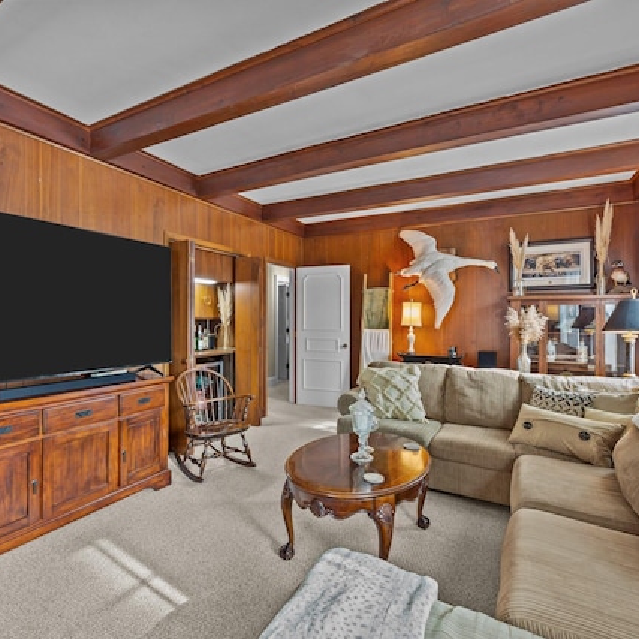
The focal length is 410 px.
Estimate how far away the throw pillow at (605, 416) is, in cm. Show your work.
Opposite edges: (584, 412), (630, 420)
Real span ≈ 30.3 cm
Span in pixels = sqrt((630 - 584)^2 + (420 - 412)^2) = 47 px
Depth = focal length * real span / span in pixels = 410 * 30.3 / 47 = 264.3 cm
